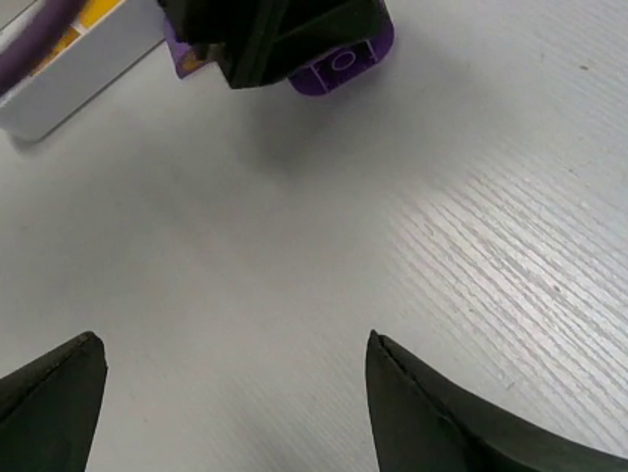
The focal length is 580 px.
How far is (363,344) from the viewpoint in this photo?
0.291 metres

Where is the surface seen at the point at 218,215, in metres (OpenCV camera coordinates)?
(-0.056, -0.012, 0.336)

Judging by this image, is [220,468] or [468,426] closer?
[468,426]

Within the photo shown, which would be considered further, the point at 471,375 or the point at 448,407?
the point at 471,375

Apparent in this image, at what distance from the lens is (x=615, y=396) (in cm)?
25.3

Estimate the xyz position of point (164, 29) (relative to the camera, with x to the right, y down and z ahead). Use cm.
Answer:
(-9.5, -13.0, 36.9)

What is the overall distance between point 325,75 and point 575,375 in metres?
0.195

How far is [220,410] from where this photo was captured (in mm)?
306

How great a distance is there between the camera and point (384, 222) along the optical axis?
0.304 meters

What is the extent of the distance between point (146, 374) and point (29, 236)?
0.137 metres

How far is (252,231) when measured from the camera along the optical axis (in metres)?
0.327

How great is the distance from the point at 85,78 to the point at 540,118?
0.885 ft

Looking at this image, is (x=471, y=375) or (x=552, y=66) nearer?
(x=471, y=375)

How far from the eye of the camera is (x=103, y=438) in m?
0.324

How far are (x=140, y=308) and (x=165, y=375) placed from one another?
4.4cm

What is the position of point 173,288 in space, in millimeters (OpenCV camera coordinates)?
(-82, 30, 333)

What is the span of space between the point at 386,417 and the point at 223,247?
0.710 feet

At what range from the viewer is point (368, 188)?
12.24 inches

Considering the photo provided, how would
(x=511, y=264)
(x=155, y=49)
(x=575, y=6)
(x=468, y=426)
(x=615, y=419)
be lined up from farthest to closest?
1. (x=155, y=49)
2. (x=575, y=6)
3. (x=511, y=264)
4. (x=615, y=419)
5. (x=468, y=426)

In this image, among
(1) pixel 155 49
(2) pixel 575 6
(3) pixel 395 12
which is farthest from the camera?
(1) pixel 155 49

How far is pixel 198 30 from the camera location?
218 mm

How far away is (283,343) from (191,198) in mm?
105

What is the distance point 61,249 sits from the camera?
36.8 cm
